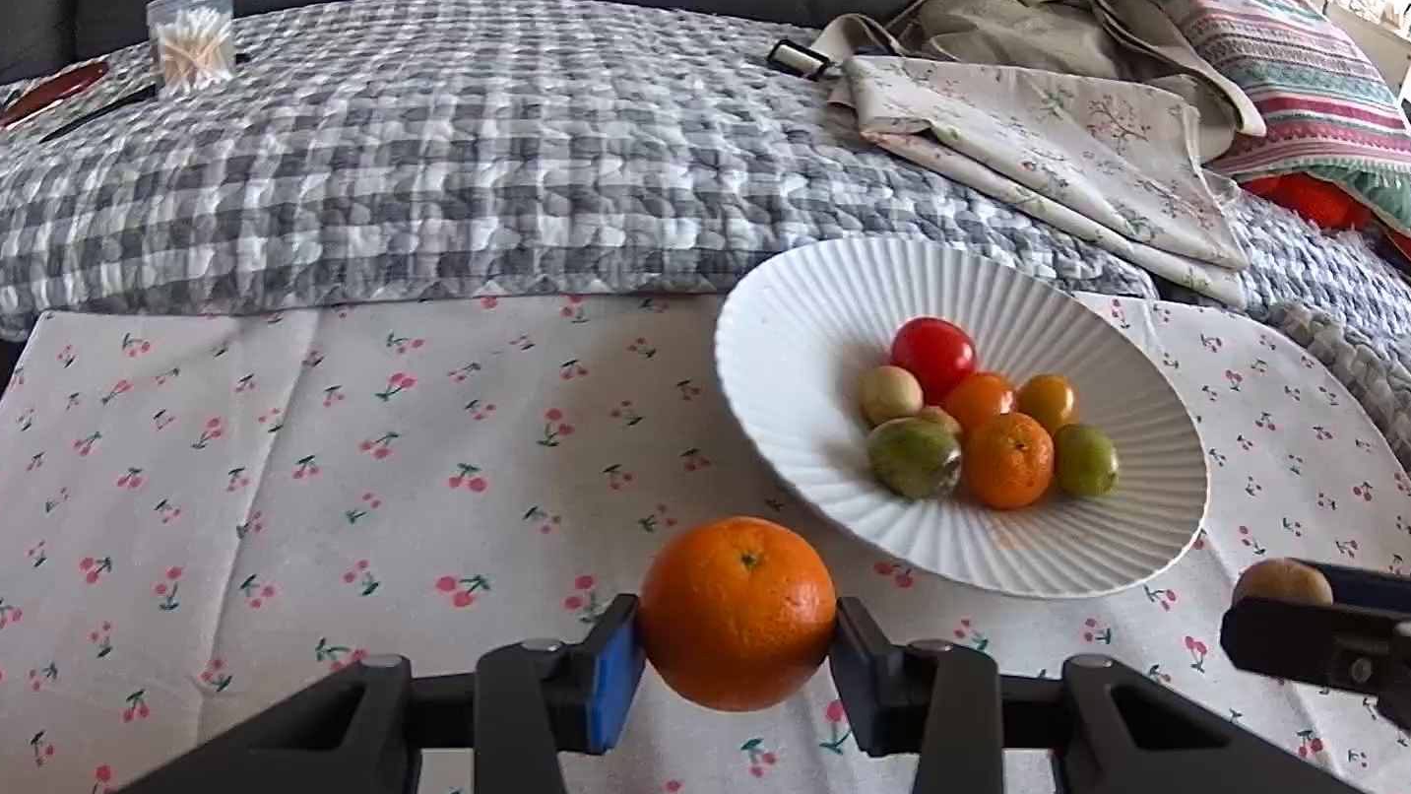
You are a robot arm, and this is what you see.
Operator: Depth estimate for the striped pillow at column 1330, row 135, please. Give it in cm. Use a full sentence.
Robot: The z-distance from the camera to the striped pillow at column 1330, row 135 is 48.0 centimetres.
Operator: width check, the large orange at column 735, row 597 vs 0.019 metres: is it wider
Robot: yep
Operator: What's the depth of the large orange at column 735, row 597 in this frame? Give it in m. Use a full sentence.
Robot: Measured from the camera, the large orange at column 735, row 597 is 0.130 metres away.
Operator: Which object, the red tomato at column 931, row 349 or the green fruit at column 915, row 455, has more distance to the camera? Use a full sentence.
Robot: Ranking the red tomato at column 931, row 349 and the green fruit at column 915, row 455 by depth, the farther comes out as the red tomato.
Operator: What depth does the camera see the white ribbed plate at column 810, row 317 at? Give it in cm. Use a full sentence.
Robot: The z-distance from the camera to the white ribbed plate at column 810, row 317 is 32.8 centimetres.
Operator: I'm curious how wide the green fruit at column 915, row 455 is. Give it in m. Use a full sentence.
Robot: The true width of the green fruit at column 915, row 455 is 0.033 metres.
